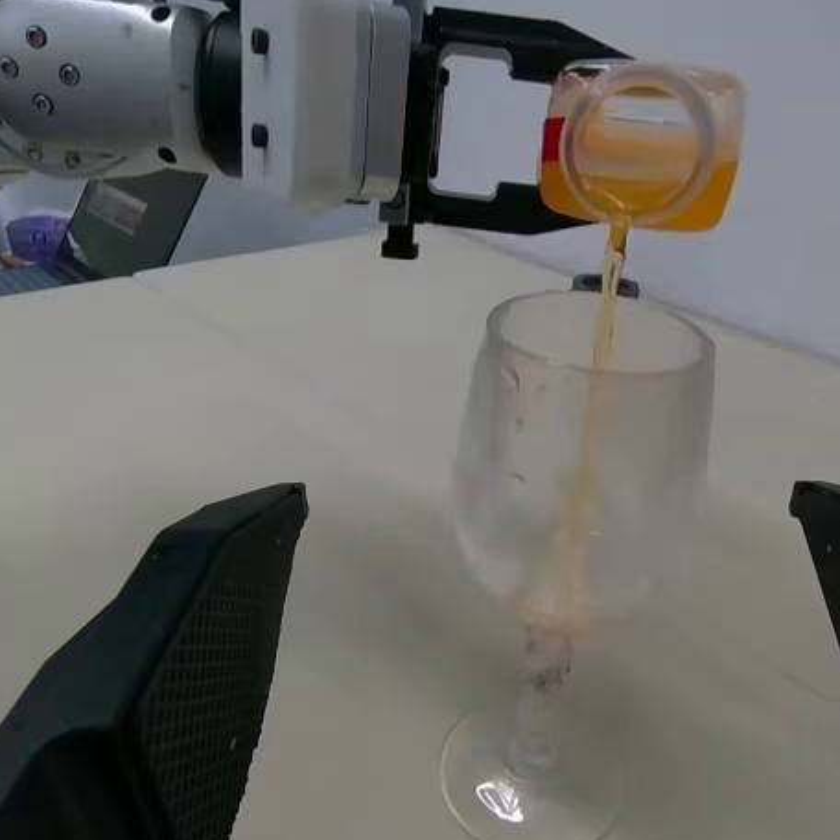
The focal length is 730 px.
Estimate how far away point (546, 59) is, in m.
0.205
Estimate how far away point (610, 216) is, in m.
0.185
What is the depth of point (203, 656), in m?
0.069
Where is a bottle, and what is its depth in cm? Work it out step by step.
Pixel: (640, 133)
Opposite edges: (543, 131), (739, 155)
Apparent size = √((739 - 543)² + (155 - 131)²) = 197 px
Physical size ≈ 4.9 cm
Depth = focal length × physical size / apparent size = 730 × 4.9 / 197 = 18.2 cm
